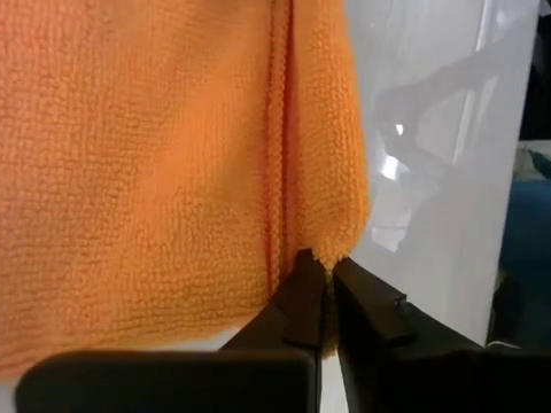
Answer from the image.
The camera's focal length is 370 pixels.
Question: Okay, the point at (7, 295) versus the point at (317, 194): which one's closer to the camera?
Answer: The point at (7, 295)

Question: Which object has the greater depth, the point at (429, 138) or the point at (165, 154)?
Answer: The point at (429, 138)

Question: Distance from camera to the point at (226, 119) minus distance to the point at (23, 350): what is it (inches)?
Answer: 1.1 inches

Question: Could you estimate how far the point at (300, 329) is from the camera (inches)?
Answer: 2.5 inches

Question: How long would a straight line from the point at (226, 119) to the point at (165, 154) be (inches)?
Answer: 0.9 inches

Question: Measure how far the point at (317, 194) and the point at (7, 295) are from each other. I need it in inches.
Answer: 3.2 inches

